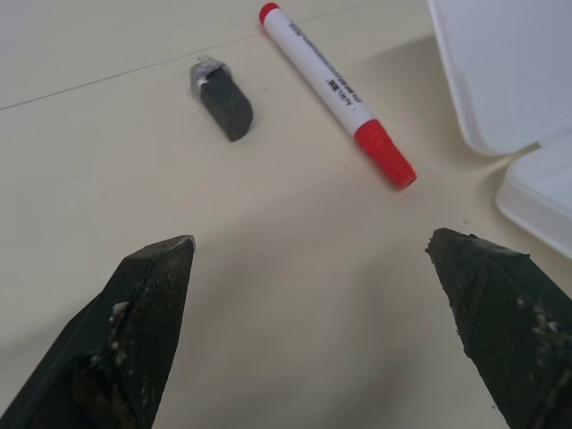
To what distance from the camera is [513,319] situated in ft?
0.218

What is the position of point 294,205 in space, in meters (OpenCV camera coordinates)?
(0.004, -0.005, 0.153)

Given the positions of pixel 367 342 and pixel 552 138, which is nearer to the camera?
pixel 367 342

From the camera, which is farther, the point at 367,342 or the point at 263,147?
the point at 263,147

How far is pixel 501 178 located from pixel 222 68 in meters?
0.140

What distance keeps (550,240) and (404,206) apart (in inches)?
2.34

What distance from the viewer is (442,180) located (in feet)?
0.534

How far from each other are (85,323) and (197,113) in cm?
13.7

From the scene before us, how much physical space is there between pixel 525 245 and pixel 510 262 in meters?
0.092

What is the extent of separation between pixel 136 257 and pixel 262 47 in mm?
168

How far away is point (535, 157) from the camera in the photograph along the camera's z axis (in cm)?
15.6

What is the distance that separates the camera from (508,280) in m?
0.068

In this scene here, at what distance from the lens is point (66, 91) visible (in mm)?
182

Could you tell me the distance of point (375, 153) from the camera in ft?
0.506

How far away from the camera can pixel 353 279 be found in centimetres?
13.0

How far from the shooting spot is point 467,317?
3.21 inches

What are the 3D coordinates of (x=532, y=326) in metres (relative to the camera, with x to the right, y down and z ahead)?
(0.044, 0.019, 0.062)

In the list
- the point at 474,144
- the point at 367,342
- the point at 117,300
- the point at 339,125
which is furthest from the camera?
the point at 339,125

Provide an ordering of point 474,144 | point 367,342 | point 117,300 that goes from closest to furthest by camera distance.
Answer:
point 117,300
point 367,342
point 474,144

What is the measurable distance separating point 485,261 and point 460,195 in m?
0.093

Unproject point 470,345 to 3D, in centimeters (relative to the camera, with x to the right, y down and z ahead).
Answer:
(4.3, 3.0, 8.1)

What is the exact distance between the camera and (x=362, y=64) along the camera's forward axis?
199 millimetres
